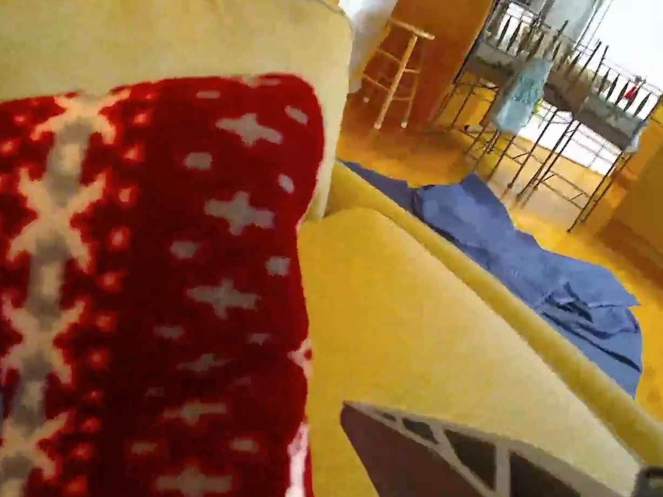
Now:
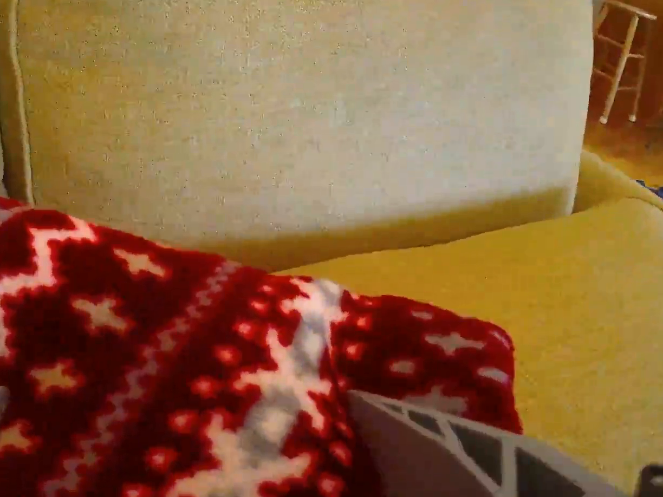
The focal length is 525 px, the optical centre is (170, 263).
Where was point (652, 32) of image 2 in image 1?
[429, 50]
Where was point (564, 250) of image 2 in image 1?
[301, 250]
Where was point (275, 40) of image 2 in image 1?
[86, 76]
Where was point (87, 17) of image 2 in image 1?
out of view
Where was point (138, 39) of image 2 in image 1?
out of view
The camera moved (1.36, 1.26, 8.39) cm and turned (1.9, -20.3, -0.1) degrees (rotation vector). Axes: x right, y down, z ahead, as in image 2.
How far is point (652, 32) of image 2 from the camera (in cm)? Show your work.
In image 1: (429, 50)
Lens distortion: too large to triangulate
Depth ≈ 233.8 cm
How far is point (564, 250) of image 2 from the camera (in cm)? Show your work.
In image 1: (301, 250)
Lens distortion: too large to triangulate
Depth ≈ 36.1 cm
